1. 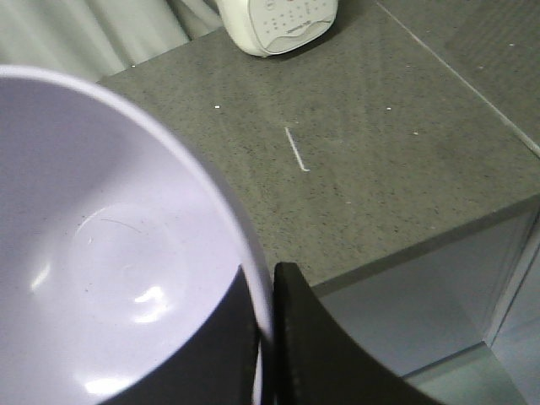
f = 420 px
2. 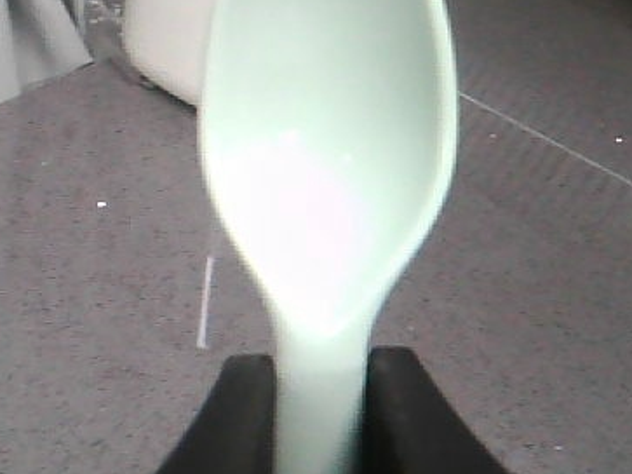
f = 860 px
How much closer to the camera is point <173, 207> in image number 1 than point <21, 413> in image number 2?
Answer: 0.432 m
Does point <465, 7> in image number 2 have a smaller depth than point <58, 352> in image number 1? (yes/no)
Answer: no
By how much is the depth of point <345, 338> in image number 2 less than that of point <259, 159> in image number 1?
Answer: 0.519 m
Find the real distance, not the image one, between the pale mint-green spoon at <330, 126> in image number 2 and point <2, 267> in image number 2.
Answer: 0.582 m
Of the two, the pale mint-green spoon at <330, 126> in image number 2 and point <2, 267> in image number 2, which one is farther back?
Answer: point <2, 267> in image number 2
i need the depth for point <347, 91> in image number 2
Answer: 0.142 m
